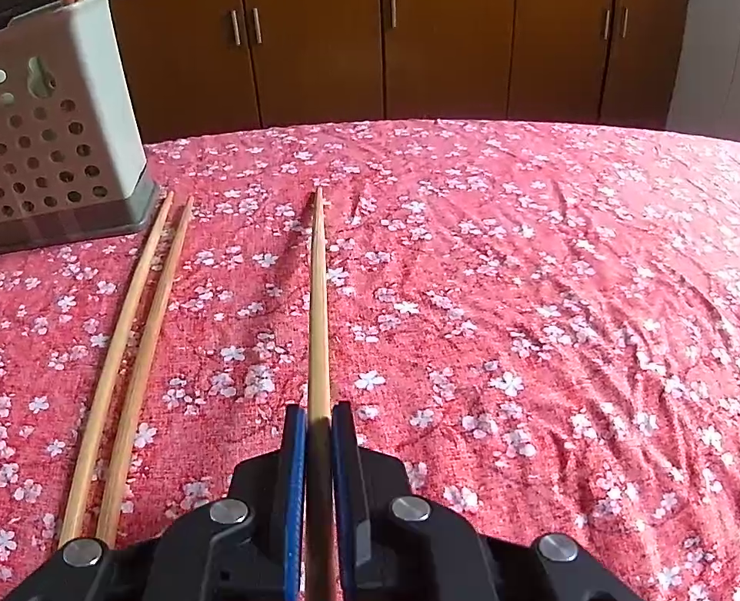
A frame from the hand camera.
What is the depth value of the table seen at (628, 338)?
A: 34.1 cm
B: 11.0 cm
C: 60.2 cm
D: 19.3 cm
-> D: 19.3 cm
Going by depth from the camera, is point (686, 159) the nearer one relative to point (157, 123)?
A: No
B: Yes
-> B: Yes
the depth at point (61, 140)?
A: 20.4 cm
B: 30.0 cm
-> A: 20.4 cm
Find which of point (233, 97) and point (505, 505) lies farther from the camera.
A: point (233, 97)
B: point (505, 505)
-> A: point (233, 97)
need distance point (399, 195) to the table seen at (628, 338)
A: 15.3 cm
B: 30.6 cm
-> A: 15.3 cm
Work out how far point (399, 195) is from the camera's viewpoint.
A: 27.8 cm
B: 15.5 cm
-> A: 27.8 cm
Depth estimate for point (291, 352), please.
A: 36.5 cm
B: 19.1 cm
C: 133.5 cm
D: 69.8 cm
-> B: 19.1 cm
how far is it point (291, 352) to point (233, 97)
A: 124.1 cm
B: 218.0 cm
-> A: 124.1 cm
